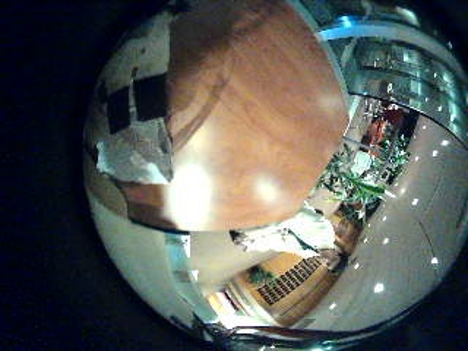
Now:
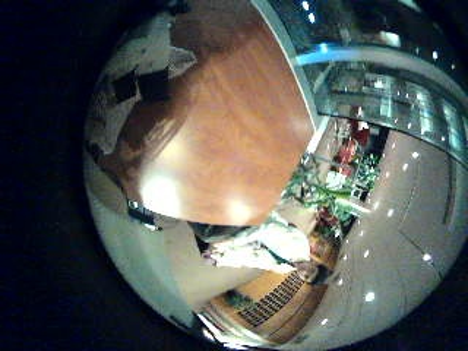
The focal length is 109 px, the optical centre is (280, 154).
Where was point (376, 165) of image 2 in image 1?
[406, 148]
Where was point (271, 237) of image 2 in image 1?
[299, 226]
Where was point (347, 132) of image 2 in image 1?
[377, 109]
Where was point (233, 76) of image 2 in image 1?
[249, 72]
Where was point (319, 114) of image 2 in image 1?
[350, 94]
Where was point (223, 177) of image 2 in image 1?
[254, 190]
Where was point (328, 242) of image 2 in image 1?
[351, 223]
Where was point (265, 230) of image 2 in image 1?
[294, 219]
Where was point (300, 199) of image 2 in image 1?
[329, 186]
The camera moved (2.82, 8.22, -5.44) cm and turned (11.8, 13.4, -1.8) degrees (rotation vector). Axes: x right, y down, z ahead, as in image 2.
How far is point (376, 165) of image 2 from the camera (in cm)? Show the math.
Same point in image 1: (406, 148)
Lens distortion: too large to triangulate
Depth by eye ≈ 461.2 cm
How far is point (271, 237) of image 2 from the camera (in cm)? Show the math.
Same point in image 1: (299, 226)
Lens distortion: too large to triangulate
Depth by eye ≈ 68.0 cm
